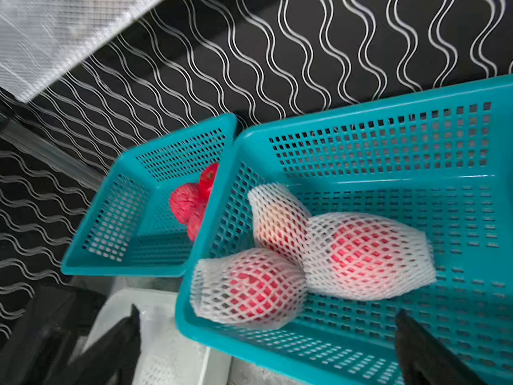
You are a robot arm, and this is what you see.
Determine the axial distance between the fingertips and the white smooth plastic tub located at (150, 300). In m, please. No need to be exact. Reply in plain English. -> Depth-wise, along the approach, the white smooth plastic tub located at (150, 300) lies in front of the fingers by 0.21 m.
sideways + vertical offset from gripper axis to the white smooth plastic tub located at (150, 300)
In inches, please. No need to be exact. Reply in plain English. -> To center the white smooth plastic tub located at (150, 300) on the tool axis, the gripper moves 7 in to the left and 9 in down.
